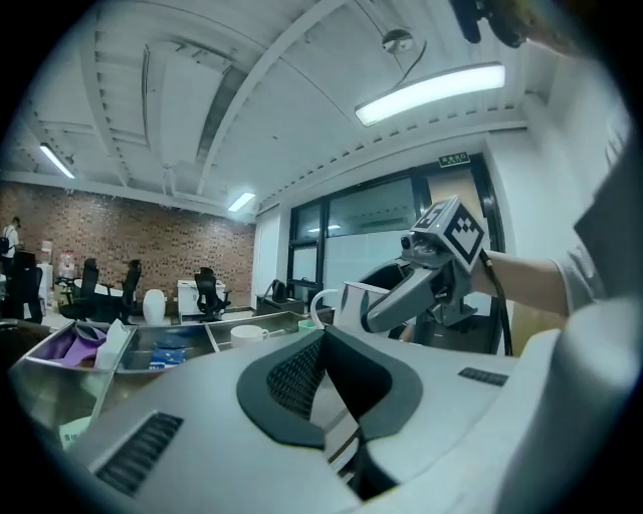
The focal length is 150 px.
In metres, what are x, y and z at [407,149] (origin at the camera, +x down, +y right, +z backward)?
(-1.268, 0.996, -1.453)

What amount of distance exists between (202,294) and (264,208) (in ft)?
7.87

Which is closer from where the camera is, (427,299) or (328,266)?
(427,299)

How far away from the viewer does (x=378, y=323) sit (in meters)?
0.13

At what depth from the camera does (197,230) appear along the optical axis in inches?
115.27

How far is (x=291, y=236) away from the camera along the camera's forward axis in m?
3.34

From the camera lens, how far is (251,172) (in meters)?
2.34

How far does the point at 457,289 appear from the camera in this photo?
14.4cm

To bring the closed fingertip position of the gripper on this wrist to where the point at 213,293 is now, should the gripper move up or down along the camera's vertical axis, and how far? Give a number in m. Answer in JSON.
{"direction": "down", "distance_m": 0.628}

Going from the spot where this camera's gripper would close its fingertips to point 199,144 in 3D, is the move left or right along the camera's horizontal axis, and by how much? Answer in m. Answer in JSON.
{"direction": "left", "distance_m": 1.533}

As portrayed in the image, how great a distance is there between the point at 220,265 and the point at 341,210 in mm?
3145

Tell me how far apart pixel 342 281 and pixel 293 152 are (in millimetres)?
2111

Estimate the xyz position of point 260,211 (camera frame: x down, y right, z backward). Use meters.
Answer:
(-1.140, -1.626, -3.674)

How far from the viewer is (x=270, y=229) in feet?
11.23

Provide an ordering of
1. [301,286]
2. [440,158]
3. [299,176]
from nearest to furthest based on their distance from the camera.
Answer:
[440,158]
[299,176]
[301,286]

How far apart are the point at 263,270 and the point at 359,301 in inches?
143.52

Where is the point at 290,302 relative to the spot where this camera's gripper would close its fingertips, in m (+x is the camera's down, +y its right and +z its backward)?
(0.659, -0.500, -2.079)

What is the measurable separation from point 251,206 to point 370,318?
13.847 feet

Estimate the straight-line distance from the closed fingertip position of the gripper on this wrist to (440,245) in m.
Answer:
0.15

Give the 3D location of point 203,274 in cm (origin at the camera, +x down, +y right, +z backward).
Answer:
(34.0, -211.2, -225.0)

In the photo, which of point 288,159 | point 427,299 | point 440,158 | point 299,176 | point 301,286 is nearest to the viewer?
point 427,299

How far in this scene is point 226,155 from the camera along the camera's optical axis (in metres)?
1.84

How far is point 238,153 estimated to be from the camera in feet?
6.06

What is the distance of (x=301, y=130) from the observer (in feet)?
5.07

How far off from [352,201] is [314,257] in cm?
121.7

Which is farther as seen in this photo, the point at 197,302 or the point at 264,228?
the point at 264,228

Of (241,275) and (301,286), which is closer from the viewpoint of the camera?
(301,286)
